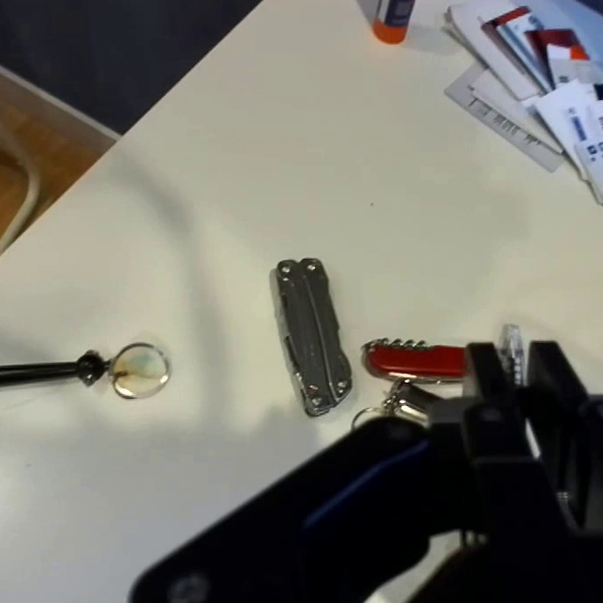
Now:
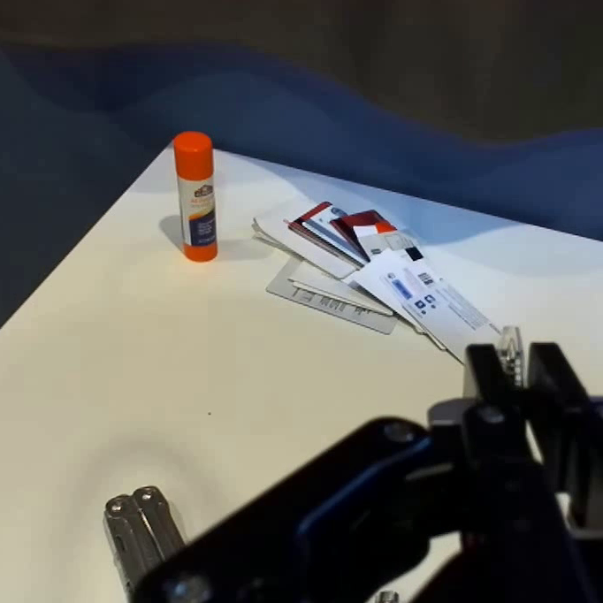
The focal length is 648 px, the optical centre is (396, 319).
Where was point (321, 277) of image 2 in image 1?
[501, 92]
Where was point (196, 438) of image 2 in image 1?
[357, 224]
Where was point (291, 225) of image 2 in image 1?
[485, 25]
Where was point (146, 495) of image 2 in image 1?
[311, 266]
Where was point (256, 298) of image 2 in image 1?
[434, 99]
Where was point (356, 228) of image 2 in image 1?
[550, 47]
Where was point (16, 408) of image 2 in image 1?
[204, 151]
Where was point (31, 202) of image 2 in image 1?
out of view
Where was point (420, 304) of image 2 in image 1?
[592, 150]
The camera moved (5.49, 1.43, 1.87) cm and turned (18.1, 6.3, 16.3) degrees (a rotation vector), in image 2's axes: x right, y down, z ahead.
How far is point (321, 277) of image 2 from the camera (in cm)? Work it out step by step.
In image 1: (501, 92)
Lens distortion: small
Corrected for the turn = (501, 92) rotated by (-18.1, -6.3, -16.3) degrees = (390, 295)
Shift in x = 390 - 321 = 69 px
Pixels from centre = 390 - 396 = -6 px
Depth = (focal length × move right - pixels from centre × move ahead) / shift = (648 × 5.49 - (-6) × 1.87) / 69 = (3557.52 - (-11.22)) / 69 = 3568.74 / 69 = 51.7 cm
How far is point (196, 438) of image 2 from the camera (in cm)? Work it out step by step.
In image 1: (357, 224)
Lens distortion: small
Corrected for the turn = (357, 224) rotated by (-18.1, -6.3, -16.3) degrees = (288, 454)
Shift in x = 288 - 196 = 92 px
Pixels from centre = 288 - 396 = -108 px
Depth = (focal length × move right - pixels from centre × move ahead) / shift = (648 × 5.49 - (-108) × 1.87) / 92 = (3557.52 - (-201.96)) / 92 = 3759.48 / 92 = 40.9 cm
